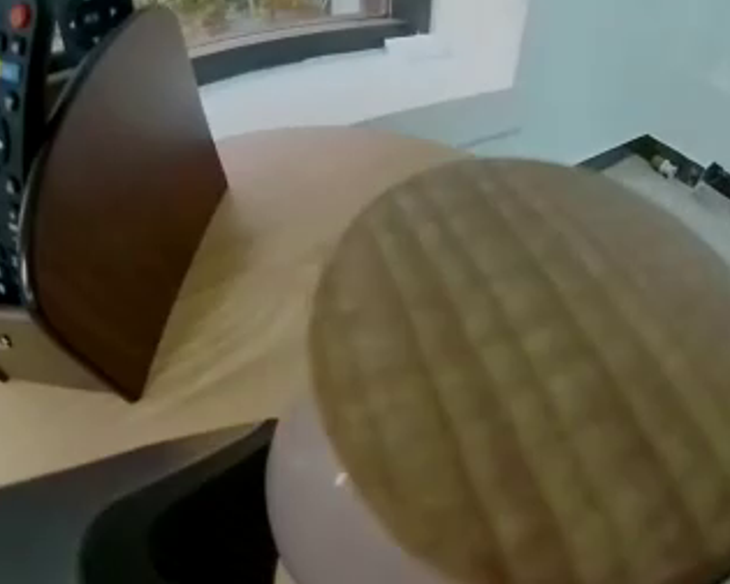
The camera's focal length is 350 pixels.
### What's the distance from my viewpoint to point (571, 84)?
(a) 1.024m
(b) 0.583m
b

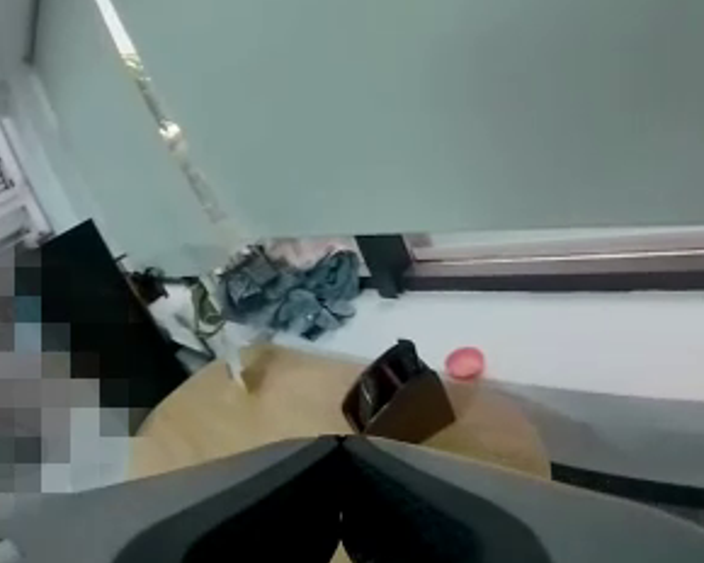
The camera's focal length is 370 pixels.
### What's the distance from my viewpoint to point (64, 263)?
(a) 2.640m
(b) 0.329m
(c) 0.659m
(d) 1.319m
d

